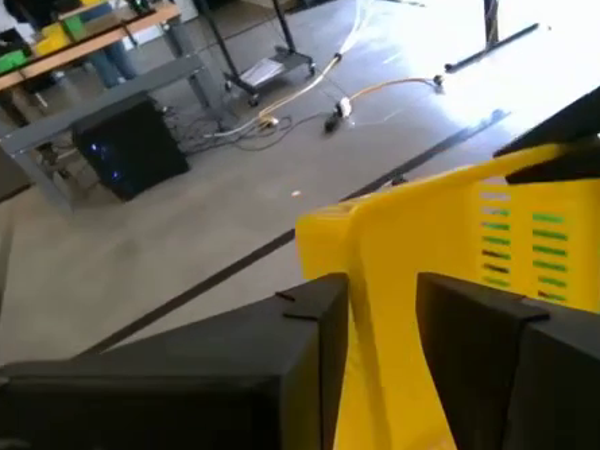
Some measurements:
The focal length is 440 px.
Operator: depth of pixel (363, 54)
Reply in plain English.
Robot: Its depth is about 3.61 metres.
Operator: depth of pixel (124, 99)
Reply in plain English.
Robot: Its depth is about 2.96 metres.
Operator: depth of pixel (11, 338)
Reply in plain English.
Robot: Its depth is about 2.17 metres.
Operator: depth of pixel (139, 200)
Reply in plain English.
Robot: Its depth is about 2.90 metres.
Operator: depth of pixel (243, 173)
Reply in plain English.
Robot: Its depth is about 2.76 metres.
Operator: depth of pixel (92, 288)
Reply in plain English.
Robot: Its depth is about 2.30 metres.
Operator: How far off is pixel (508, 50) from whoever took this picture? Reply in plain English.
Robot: Pixel (508, 50) sits about 2.99 metres away.
